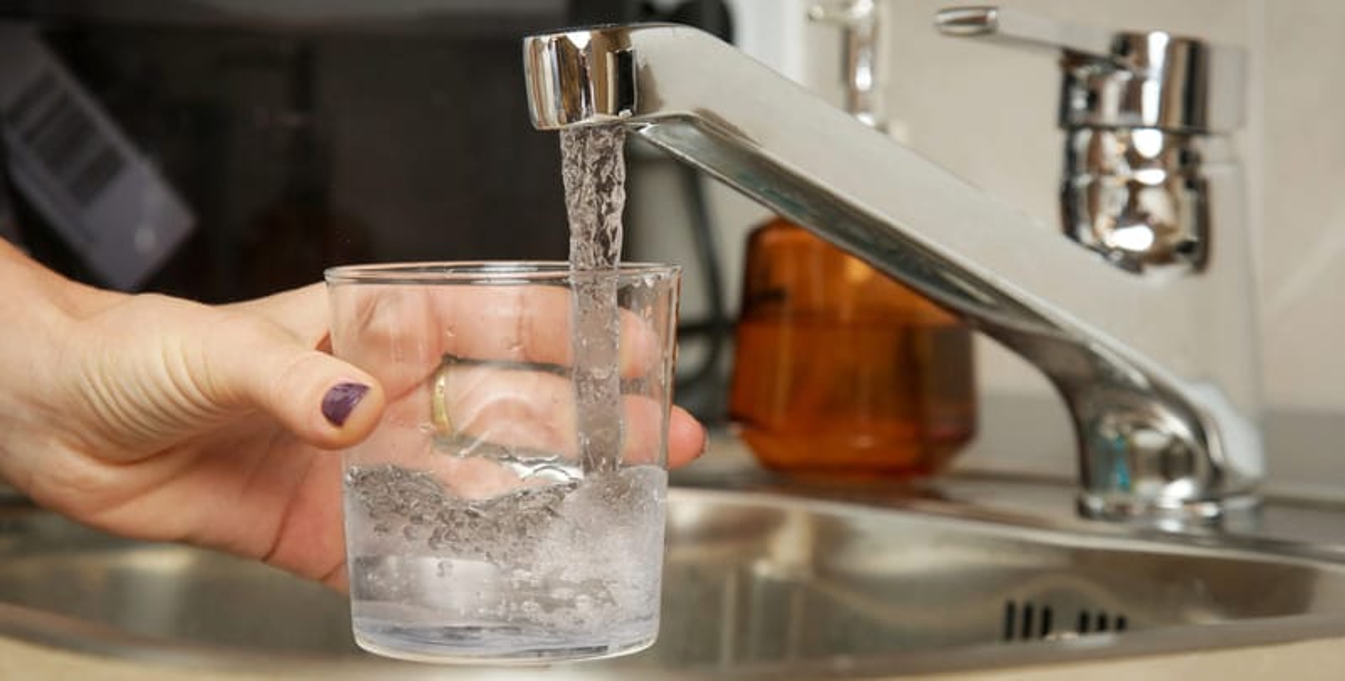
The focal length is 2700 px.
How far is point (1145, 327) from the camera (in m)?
0.809
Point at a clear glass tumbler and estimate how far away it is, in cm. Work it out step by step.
Location: (505, 458)
Edge pixels: (505, 263), (508, 659)
Apparent size = √((508 - 505)² + (659 - 263)²) = 396 px
Actual size ≈ 8.9 cm
Distance = focal length · actual size / apparent size = 2700 · 8.9 / 396 = 60.7 cm
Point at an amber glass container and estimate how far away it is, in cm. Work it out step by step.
Location: (844, 364)
Edge pixels: (747, 273), (949, 458)
Apparent size = √((949 - 747)² + (458 - 273)²) = 274 px
Actual size ≈ 9.8 cm
Distance = focal length · actual size / apparent size = 2700 · 9.8 / 274 = 96.6 cm
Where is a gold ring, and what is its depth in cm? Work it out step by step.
Location: (441, 401)
Edge pixels: (441, 438), (444, 355)
Apparent size = √((444 - 441)² + (438 - 355)²) = 83 px
Actual size ≈ 1.8 cm
Distance = focal length · actual size / apparent size = 2700 · 1.8 / 83 = 58.6 cm
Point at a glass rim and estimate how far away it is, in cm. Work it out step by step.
Location: (481, 271)
Edge pixels: (323, 274), (680, 268)
Apparent size = √((680 - 323)² + (274 - 268)²) = 357 px
Actual size ≈ 8.0 cm
Distance = focal length · actual size / apparent size = 2700 · 8.0 / 357 = 60.5 cm
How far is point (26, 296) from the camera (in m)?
0.762
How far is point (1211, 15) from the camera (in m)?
1.062
